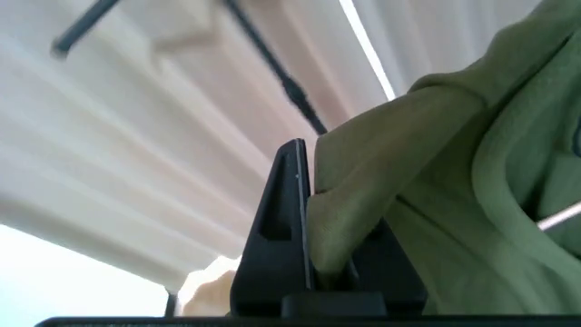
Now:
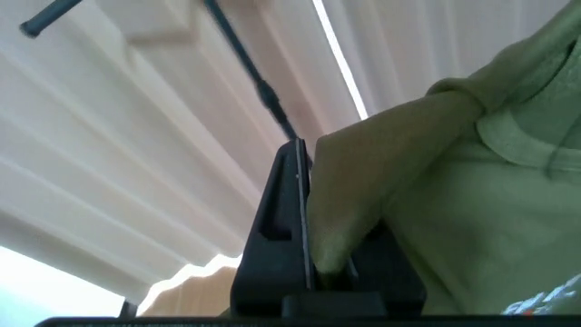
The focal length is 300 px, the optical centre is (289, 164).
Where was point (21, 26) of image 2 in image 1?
[52, 43]
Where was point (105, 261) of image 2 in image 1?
[145, 255]
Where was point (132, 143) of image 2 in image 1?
[163, 145]
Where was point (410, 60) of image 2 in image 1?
[444, 43]
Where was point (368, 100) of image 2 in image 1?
[399, 90]
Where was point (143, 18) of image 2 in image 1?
[166, 23]
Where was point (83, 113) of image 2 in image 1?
[116, 120]
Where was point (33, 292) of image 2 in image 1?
[84, 286]
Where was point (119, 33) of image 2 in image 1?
[143, 40]
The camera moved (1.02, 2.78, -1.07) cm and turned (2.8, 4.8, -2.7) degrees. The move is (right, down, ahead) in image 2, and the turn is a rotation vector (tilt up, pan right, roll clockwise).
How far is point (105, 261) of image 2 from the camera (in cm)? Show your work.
In image 1: (145, 255)
Lens distortion: small
Corrected for the turn = (145, 255) rotated by (-2.8, -4.8, 2.7) degrees = (105, 268)
Shift in y = 268 − 261 = 7 px, too small to triangulate
Depth ≈ 126.5 cm
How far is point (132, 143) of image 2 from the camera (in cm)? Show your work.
In image 1: (163, 145)
Lens distortion: small
Corrected for the turn = (163, 145) rotated by (-2.8, -4.8, 2.7) degrees = (133, 152)
Shift in y = 152 − 143 = 9 px, too small to triangulate
Depth ≈ 82.7 cm
